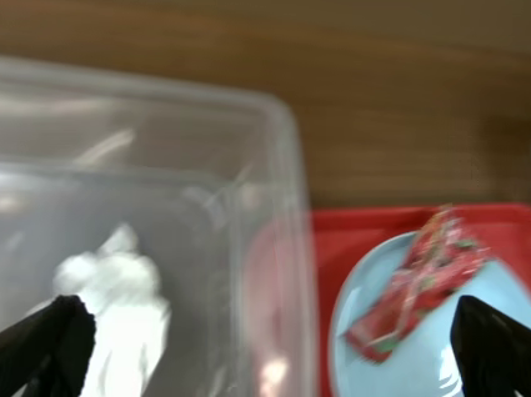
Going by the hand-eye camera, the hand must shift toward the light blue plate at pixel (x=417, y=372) down.
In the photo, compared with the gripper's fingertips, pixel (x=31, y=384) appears lower.
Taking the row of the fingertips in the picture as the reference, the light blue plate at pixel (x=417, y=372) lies below it.
